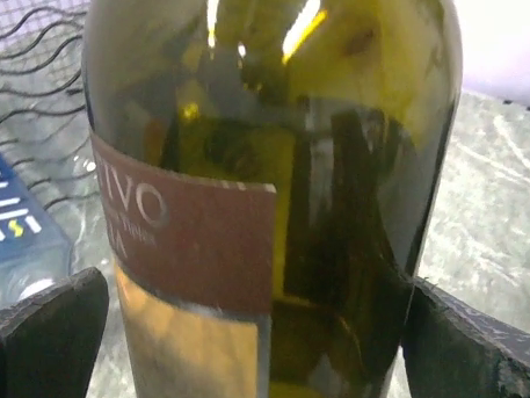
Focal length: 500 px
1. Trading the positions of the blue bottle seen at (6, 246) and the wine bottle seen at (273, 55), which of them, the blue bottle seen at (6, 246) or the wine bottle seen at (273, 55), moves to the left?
the wine bottle
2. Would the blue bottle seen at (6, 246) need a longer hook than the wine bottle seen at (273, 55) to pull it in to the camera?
yes
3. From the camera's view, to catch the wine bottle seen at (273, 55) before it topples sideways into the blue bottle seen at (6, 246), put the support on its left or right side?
left
